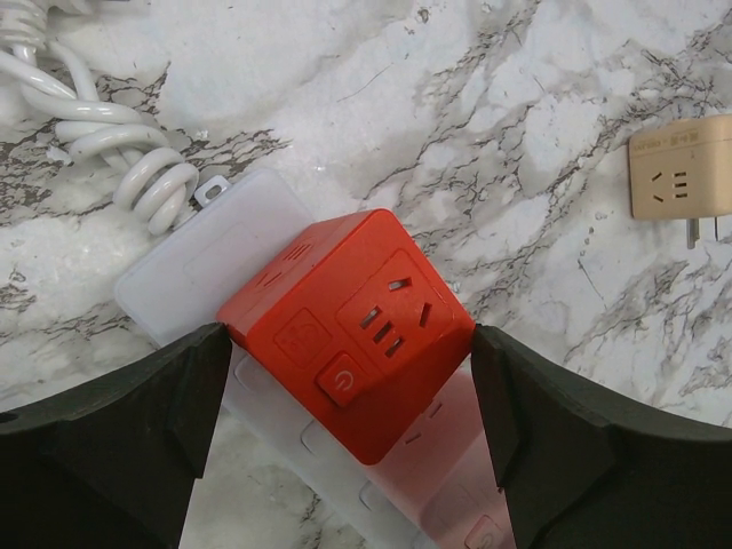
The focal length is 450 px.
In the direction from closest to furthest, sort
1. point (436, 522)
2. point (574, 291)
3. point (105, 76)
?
point (436, 522)
point (105, 76)
point (574, 291)

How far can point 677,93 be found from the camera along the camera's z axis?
0.32 m

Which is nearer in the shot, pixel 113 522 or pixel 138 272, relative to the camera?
pixel 113 522

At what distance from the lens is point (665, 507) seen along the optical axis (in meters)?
0.06

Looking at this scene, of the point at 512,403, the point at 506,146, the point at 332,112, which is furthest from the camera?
the point at 506,146

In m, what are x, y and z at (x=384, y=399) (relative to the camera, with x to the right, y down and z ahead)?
(0.005, 0.037, 0.138)

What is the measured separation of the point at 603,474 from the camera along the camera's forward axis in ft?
0.23

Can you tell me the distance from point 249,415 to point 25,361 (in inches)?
3.58

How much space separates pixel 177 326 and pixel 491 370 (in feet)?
0.39

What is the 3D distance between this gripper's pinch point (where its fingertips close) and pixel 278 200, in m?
0.07

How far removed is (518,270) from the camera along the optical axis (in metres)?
0.27

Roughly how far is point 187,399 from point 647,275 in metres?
0.32

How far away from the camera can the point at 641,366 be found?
32.2cm

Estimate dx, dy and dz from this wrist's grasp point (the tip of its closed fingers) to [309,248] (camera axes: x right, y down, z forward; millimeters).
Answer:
(-14, -29, 2)

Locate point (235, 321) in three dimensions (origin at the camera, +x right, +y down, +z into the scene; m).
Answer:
(-0.042, 0.013, 0.141)

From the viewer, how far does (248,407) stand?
0.18 metres

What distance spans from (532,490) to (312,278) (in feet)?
0.25

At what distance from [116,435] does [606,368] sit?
1.016 feet

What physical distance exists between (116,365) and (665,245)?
354 mm

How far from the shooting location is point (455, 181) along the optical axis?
0.816ft

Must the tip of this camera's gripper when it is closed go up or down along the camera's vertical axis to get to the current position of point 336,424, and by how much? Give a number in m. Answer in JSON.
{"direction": "down", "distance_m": 0.024}

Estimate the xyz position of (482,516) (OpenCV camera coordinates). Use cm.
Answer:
(3.9, 8.3, 15.7)

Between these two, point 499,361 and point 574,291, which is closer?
point 499,361

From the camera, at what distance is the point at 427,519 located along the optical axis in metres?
0.15

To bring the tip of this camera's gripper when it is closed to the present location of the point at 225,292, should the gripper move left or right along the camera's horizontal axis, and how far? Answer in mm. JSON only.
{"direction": "left", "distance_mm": 50}

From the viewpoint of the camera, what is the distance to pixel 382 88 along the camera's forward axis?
22.8cm

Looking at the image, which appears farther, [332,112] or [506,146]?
[506,146]
